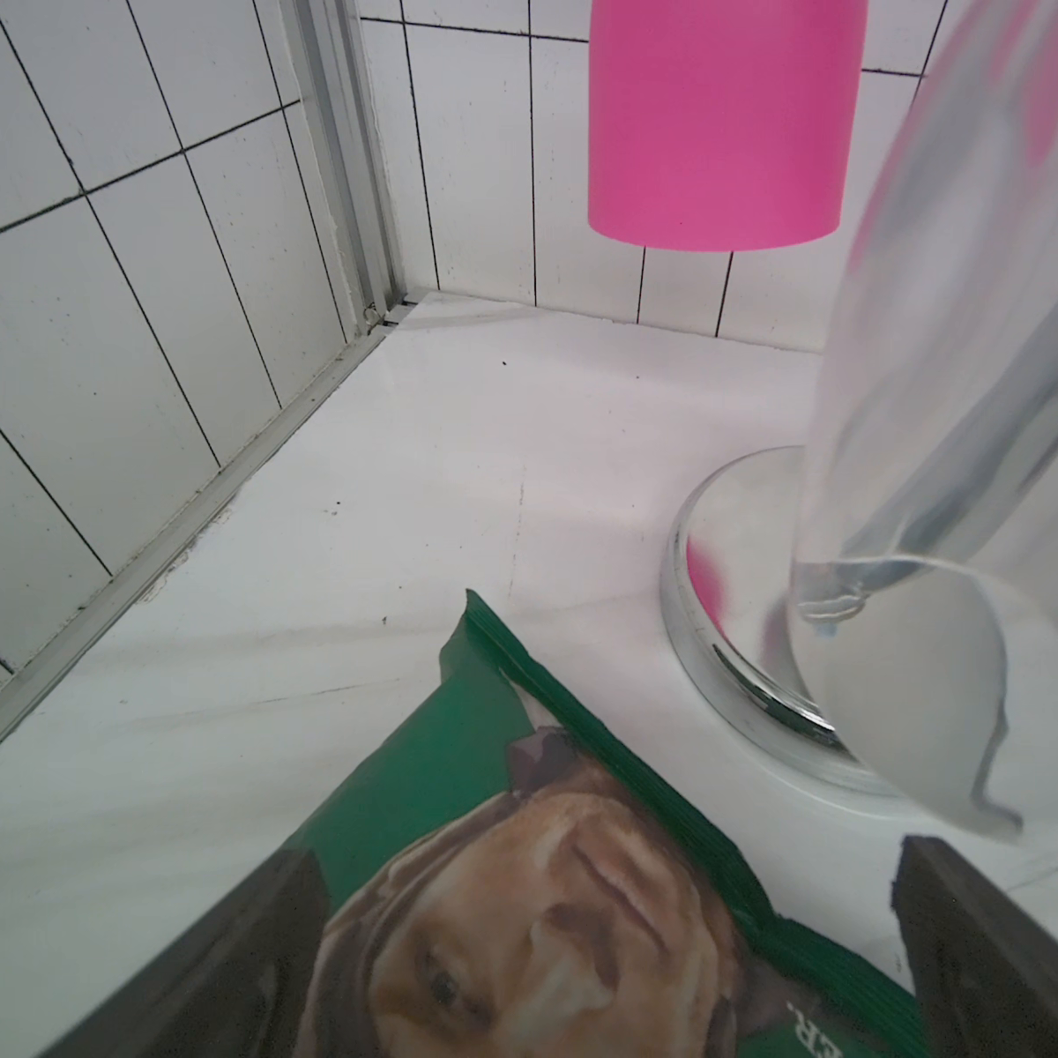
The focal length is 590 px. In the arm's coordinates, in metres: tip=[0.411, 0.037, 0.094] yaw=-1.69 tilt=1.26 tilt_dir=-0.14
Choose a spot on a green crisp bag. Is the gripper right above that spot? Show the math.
Green crisp bag: pixel (552, 916)
Spot straight below the gripper: (571, 922)
Offset right in the picture ≈ -0.004 m
Offset up in the picture ≈ 0.002 m
Picture right, in the arm's axes = (cos(yaw), sin(yaw)) = (cos(-1.69), sin(-1.69)) = (-0.119, -0.993)
Picture up, in the arm's axes = (-sin(yaw), cos(yaw)) = (0.993, -0.119)
Move = offset right * picture right + offset up * picture up = -0.004 * (-0.119, -0.993) + 0.002 * (0.993, -0.119) = (0.002, 0.004) m
New position = tip + move = (0.411, 0.037) + (0.002, 0.004) = (0.413, 0.041) m
Length of the move = sqrt(0.002^2 + 0.004^2) = 0.004 m
Lined up (within 0.02 m)? 0.004 < 0.02, so yes
